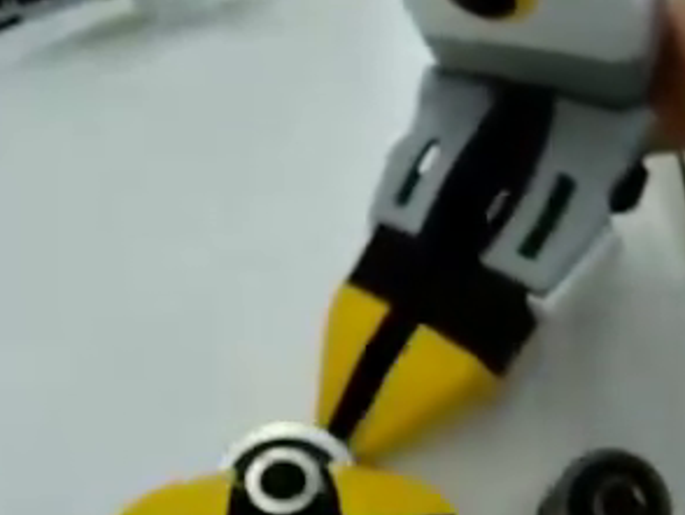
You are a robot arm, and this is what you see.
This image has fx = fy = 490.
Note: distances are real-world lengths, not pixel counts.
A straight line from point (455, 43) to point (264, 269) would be 0.13 meters long.
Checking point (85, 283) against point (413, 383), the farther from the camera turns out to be point (85, 283).
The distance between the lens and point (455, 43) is 0.13 meters.
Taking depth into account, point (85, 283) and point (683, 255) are 0.31 meters apart.
